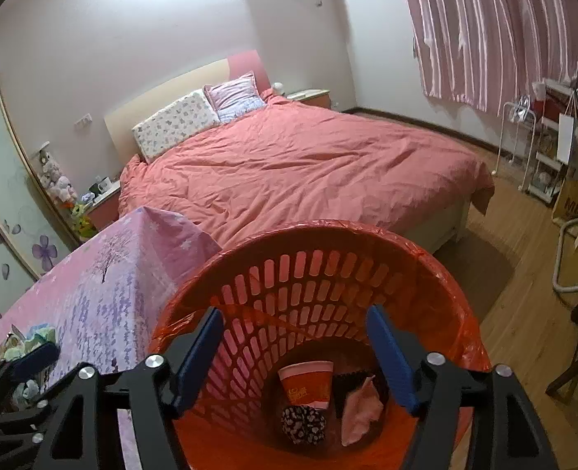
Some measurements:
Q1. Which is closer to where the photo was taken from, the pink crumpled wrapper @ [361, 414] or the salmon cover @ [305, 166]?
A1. The pink crumpled wrapper is closest.

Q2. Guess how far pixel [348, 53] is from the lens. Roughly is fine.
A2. 239 centimetres from the camera.

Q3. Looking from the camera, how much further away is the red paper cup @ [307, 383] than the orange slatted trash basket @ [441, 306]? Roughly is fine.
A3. That's about 16 centimetres.

